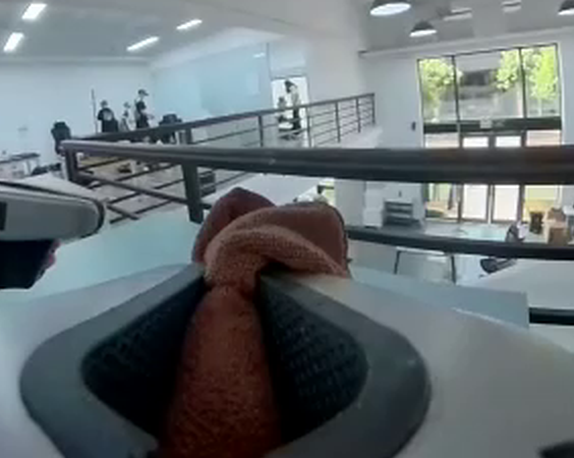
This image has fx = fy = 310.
Is it the case that the point at (21, 72) lies farther from the camera than the point at (49, 161)? No.
Depth estimate for the point at (424, 3), please. Reply in plain English. It's roughly 5.25 metres from the lens.
What is the distance between the camera and the point at (253, 66)? Reply in plain English. Around 5.38 metres.
How far back from the lens is the point at (7, 104)? Reply in plain English. It's about 4.42 metres away.
The point at (21, 72) to the point at (471, 112), how far? Reply in plain English. Looks like 10.26 metres.
How far from the point at (347, 188) is the point at (253, 66)? Reply in plain English. Estimated: 3.42 metres.
The point at (347, 188) is how far from the camera? Reply in plain English. The depth is 7.04 metres.
